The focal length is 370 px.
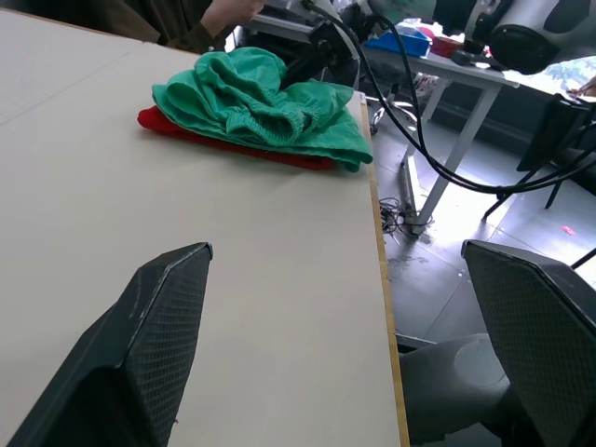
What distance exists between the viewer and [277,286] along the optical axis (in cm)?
26.4

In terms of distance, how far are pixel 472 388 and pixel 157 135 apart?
41.6 centimetres

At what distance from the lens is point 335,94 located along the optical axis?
434 mm

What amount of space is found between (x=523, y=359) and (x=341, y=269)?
220 mm

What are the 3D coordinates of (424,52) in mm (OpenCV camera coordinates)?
(346, -460, 982)

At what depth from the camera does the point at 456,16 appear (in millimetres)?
374

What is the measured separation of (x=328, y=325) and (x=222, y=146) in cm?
23.4

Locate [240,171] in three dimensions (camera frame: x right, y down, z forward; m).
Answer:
(-0.057, -0.050, 0.368)

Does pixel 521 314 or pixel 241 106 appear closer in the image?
pixel 521 314

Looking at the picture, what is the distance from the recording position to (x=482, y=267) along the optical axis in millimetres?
92

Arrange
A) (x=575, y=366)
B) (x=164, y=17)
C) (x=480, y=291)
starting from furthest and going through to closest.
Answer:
(x=164, y=17)
(x=480, y=291)
(x=575, y=366)

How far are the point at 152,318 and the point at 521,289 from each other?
7.3 cm

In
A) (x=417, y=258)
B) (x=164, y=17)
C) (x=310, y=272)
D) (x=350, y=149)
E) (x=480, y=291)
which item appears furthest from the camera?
(x=417, y=258)

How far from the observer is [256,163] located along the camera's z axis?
38.7 cm

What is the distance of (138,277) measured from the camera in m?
0.07

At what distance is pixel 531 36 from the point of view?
333mm

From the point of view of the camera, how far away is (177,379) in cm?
7.4

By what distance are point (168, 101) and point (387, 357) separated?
32.6 centimetres

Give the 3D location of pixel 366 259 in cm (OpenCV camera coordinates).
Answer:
(5.9, 3.2, 31.0)

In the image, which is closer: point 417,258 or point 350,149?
point 350,149

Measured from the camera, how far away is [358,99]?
0.58 meters

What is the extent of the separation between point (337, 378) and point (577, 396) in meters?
0.17

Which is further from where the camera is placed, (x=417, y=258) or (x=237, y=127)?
(x=417, y=258)
